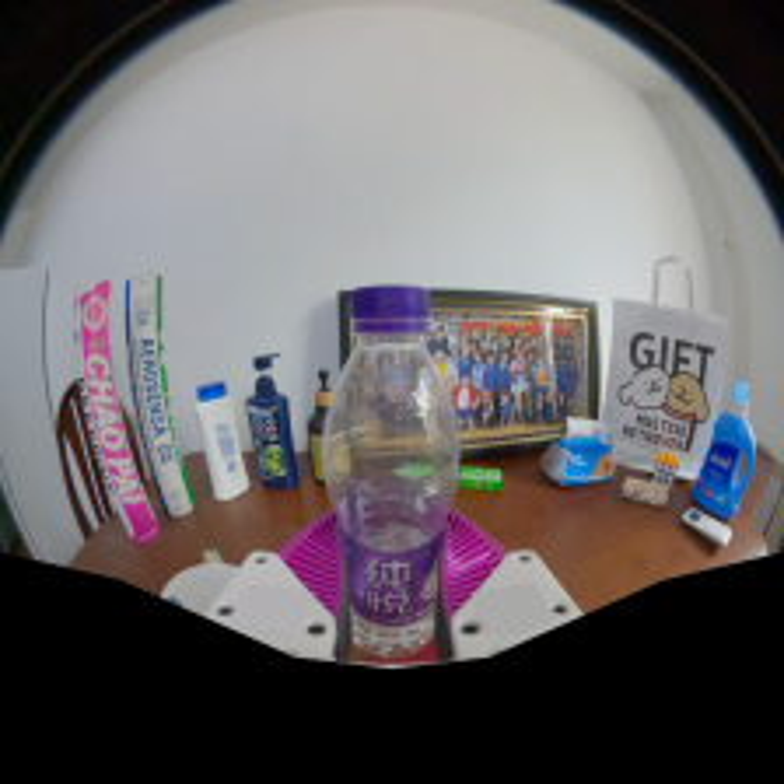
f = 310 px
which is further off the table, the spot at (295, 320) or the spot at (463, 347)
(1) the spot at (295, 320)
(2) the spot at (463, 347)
1
